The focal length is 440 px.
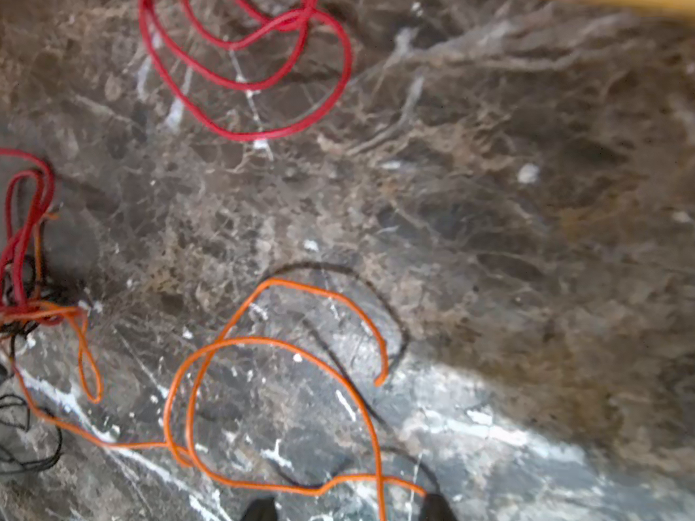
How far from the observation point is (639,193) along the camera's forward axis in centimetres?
8.6

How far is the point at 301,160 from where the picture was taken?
0.122 metres

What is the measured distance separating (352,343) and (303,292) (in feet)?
0.068

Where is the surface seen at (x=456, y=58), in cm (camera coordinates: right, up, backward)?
(2.4, 4.1, -9.6)

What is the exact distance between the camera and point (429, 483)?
12.7 centimetres

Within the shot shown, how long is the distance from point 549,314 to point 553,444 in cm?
3.2

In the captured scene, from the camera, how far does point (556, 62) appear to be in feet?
0.287

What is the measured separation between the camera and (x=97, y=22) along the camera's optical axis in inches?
5.89

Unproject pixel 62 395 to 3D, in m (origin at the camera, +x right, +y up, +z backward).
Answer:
(-0.151, -0.067, -0.231)

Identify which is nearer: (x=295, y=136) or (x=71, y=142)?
(x=295, y=136)

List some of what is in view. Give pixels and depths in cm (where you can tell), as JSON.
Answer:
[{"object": "long orange wire", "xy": [317, 486]}, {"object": "loose red coil", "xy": [237, 17], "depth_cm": 12.2}]

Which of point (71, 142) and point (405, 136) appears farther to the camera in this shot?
point (71, 142)

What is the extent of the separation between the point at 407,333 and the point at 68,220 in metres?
0.156

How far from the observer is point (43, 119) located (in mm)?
179

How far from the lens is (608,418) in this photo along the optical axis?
0.098m

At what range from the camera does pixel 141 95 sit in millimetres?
148

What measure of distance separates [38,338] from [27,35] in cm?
13.8
